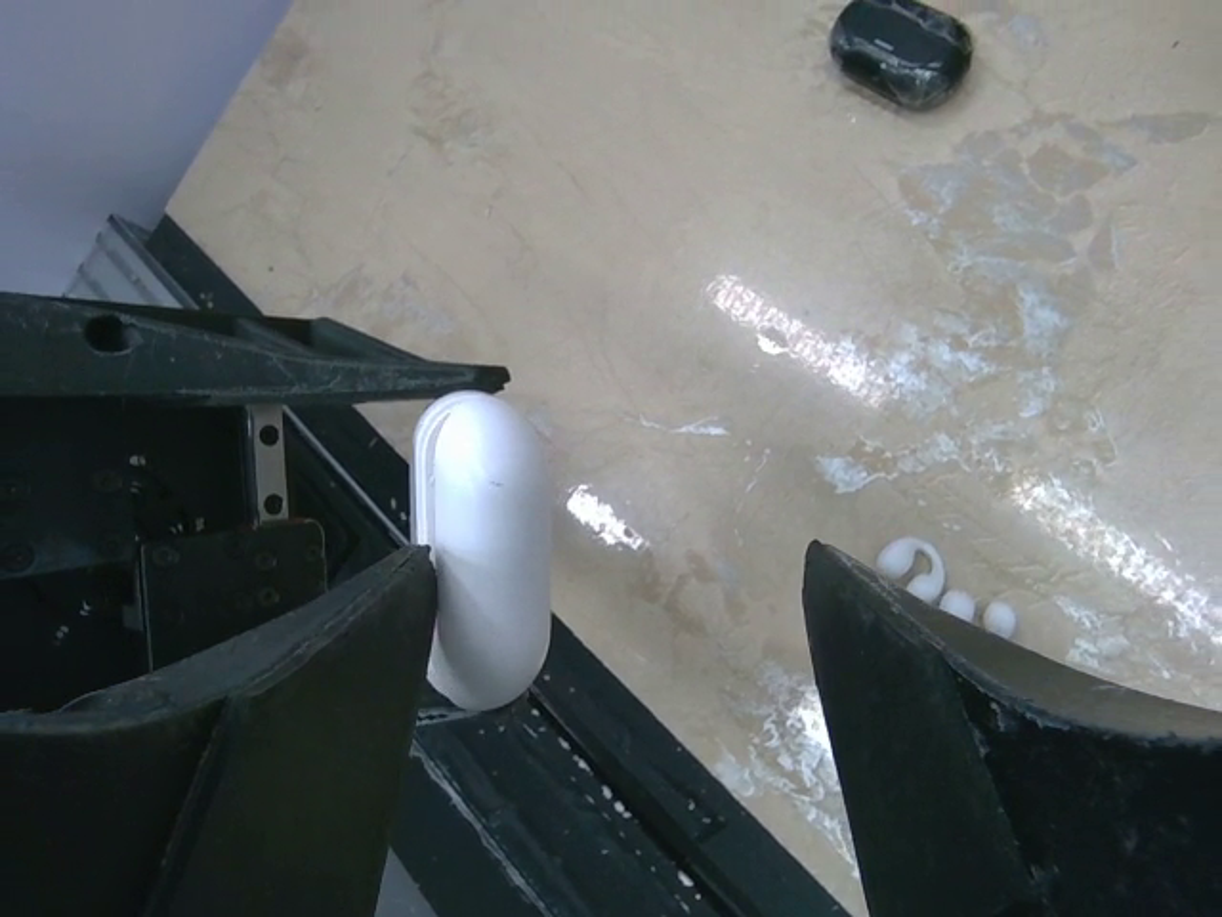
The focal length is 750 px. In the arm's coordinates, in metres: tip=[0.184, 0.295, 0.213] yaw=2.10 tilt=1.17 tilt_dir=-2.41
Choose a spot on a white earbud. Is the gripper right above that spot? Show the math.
White earbud: at (898, 558)
Where the gripper would land: (820, 613)
Error right in the picture: about 0.035 m
Error up in the picture: about 0.020 m
Picture right, in the arm's axes = (cos(yaw), sin(yaw)) = (cos(2.10), sin(2.10)) = (-0.505, 0.863)
Picture up, in the arm's axes = (-sin(yaw), cos(yaw)) = (-0.863, -0.505)
Move = error right * picture right + error up * picture up = 0.035 * (-0.505, 0.863) + 0.020 * (-0.863, -0.505) = (-0.035, 0.020) m
New position = tip + move = (0.184, 0.295) + (-0.035, 0.020) = (0.149, 0.315) m
Length of the move = sqrt((-0.035)^2 + 0.020^2) = 0.040 m
Lined up (within 0.02 m)? 0.040 >= 0.02, so no
